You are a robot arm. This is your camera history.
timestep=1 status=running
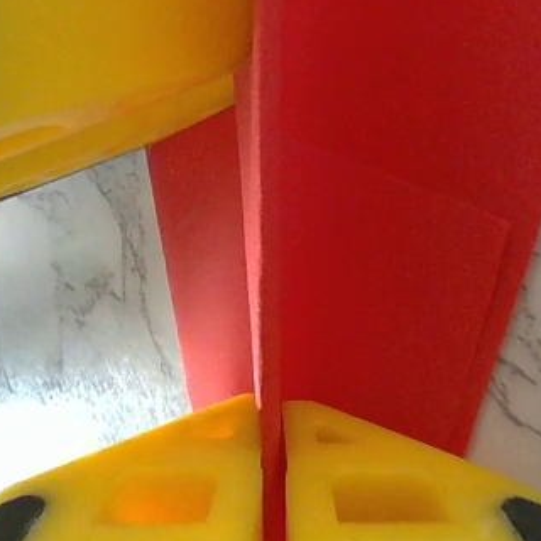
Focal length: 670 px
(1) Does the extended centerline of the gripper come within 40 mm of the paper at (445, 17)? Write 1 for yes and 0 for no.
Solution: 0
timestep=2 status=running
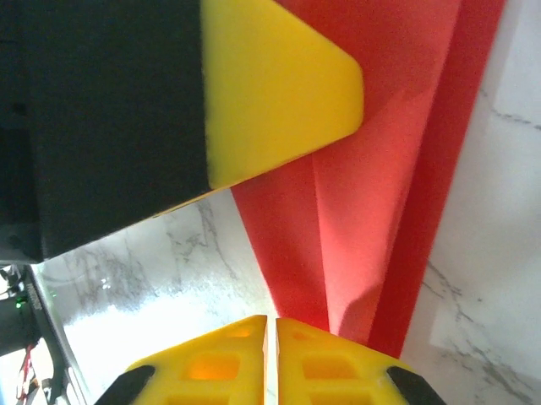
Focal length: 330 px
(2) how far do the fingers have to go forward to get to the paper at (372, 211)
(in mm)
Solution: 9 mm.
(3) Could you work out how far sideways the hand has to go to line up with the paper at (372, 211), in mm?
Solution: Right 26 mm.
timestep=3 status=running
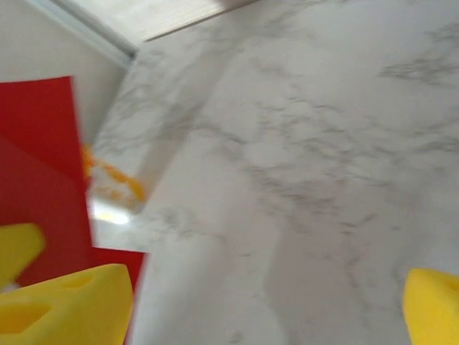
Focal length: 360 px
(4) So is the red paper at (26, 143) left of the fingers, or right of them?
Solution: Left.
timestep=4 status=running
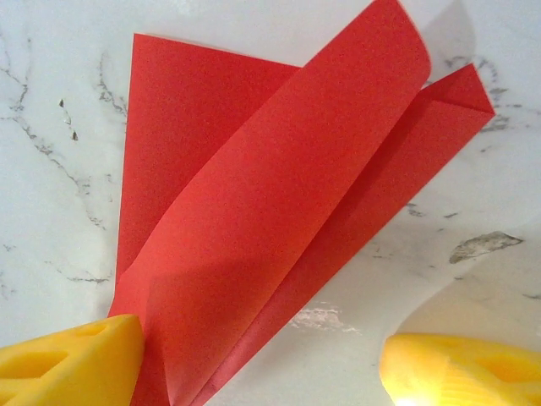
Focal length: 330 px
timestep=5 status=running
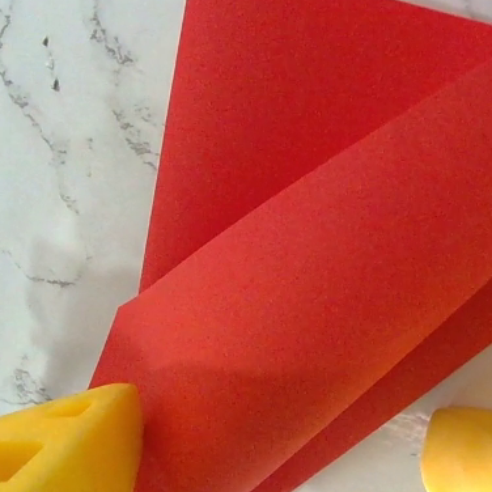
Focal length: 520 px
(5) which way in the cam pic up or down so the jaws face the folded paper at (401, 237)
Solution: Up.
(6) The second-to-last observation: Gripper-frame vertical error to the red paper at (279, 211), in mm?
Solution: Up 40 mm.
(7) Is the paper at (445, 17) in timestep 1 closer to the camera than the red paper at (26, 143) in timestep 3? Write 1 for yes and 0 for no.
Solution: 1
